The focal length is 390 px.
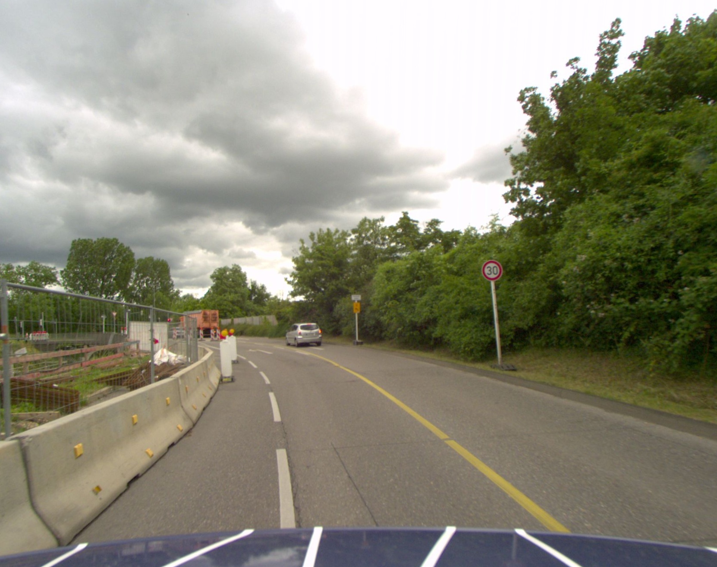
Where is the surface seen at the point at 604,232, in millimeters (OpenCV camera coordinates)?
(5088, -1012, 9009)

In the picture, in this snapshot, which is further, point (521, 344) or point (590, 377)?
point (521, 344)

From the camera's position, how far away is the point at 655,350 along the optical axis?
302 inches

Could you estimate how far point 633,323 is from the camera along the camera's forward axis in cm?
813

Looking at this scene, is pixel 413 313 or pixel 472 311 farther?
pixel 413 313

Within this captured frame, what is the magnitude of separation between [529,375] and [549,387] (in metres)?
2.28

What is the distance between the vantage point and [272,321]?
1833 inches

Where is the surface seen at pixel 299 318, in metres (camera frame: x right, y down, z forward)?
(-6.03, 3.54, 38.58)

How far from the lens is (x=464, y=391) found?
9.04m

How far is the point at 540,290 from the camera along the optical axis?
11.3 metres

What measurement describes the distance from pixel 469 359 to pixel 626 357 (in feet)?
16.3

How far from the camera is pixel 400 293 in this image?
65.3 feet

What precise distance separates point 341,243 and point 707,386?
3354 cm

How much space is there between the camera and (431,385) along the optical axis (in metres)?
10.0

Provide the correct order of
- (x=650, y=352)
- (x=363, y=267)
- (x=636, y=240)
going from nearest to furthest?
(x=650, y=352) < (x=636, y=240) < (x=363, y=267)

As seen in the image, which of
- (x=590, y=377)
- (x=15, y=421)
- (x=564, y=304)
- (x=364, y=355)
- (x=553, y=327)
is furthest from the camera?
(x=364, y=355)

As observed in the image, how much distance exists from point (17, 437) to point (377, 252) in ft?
87.8

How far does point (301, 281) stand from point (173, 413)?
27.7 metres

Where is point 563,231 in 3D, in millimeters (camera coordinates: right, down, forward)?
(4959, -1210, 10456)

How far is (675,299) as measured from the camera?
7694 mm

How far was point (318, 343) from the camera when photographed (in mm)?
24138

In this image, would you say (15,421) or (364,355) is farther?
(364,355)

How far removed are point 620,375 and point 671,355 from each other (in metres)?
1.59
